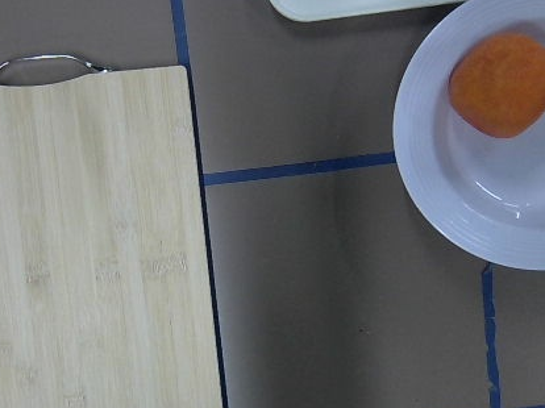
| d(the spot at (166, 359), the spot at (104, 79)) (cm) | 23.9 |
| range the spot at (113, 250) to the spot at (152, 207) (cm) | 4.8 |
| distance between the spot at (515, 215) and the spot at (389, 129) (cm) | 13.0 |
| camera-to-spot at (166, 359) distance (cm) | 50.9 |
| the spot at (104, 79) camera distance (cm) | 49.8 |
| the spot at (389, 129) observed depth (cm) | 52.9 |
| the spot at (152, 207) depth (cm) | 50.4 |
